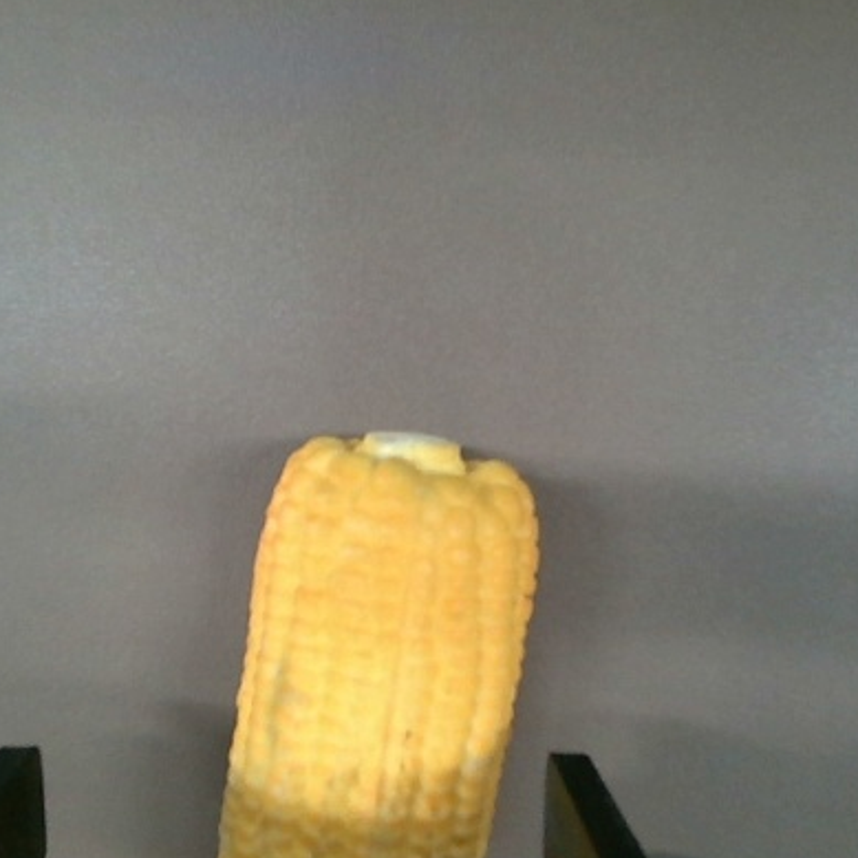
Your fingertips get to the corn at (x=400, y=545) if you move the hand 17 mm to the right, 49 mm up and 19 mm back.
